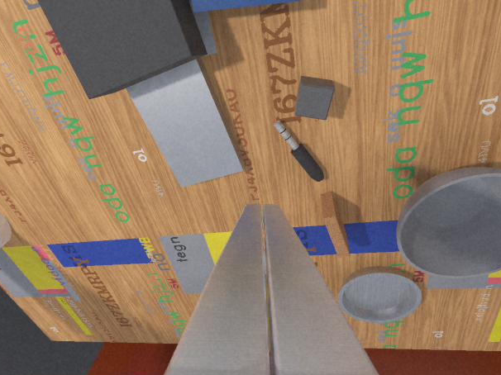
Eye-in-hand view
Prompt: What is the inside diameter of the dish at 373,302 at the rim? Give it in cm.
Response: 7.9

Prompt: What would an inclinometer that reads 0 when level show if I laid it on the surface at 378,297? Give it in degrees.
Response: 0

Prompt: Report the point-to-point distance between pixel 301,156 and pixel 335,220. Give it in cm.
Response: 6.3

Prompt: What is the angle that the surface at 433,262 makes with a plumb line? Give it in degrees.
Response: 20

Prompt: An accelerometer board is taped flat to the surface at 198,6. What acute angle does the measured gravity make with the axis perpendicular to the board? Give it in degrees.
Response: 0

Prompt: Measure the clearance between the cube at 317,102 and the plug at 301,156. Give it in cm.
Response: 1.6

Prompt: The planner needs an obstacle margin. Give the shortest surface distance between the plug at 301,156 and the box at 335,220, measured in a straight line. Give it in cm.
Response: 1.9

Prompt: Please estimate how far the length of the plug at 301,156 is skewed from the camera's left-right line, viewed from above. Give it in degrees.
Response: 51

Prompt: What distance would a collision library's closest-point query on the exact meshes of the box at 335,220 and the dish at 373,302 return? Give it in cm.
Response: 5.6

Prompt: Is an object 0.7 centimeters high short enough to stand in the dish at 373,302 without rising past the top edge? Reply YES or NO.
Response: YES

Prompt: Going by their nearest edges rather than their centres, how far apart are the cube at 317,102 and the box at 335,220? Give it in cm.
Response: 8.0

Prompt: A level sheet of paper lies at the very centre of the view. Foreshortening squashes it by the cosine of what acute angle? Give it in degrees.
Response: 34

